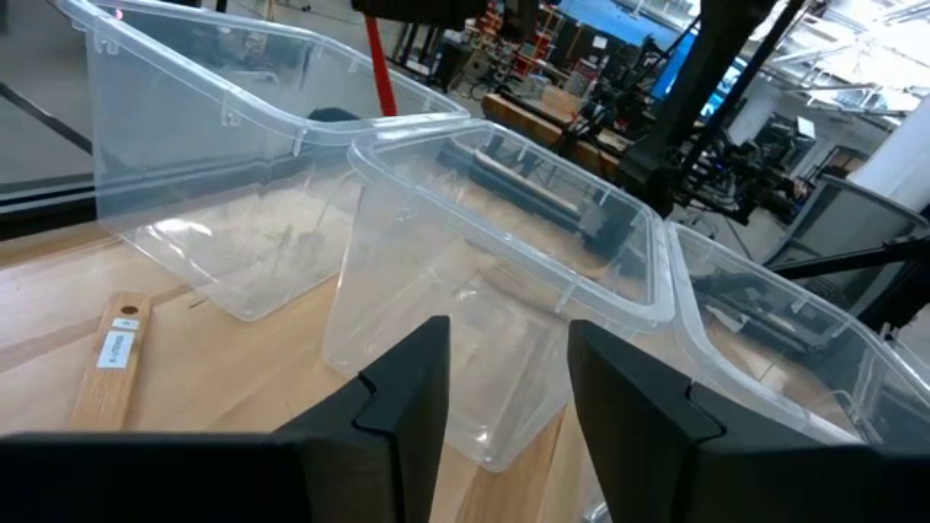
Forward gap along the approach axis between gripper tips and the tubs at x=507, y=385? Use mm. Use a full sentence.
Ignoring sideways offset, the tubs at x=507, y=385 is ahead of the fingertips along the tool axis by 118 mm.

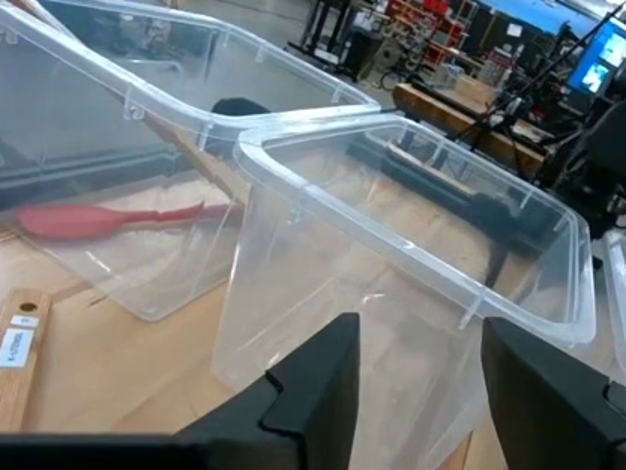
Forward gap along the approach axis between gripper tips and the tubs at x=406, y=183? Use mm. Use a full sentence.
Ignoring sideways offset, the tubs at x=406, y=183 is ahead of the fingertips along the tool axis by 352 mm.

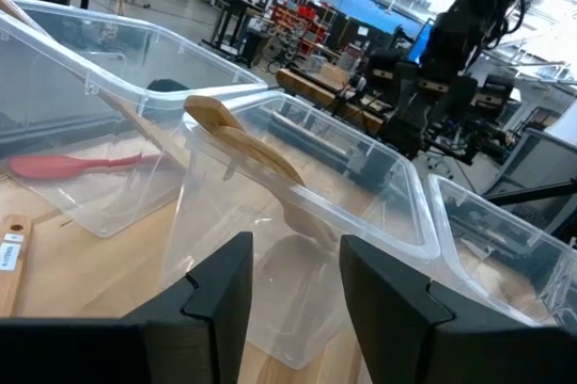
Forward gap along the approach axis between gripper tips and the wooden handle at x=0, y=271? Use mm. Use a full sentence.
Ignoring sideways offset, the wooden handle at x=0, y=271 is ahead of the fingertips along the tool axis by 118 mm.

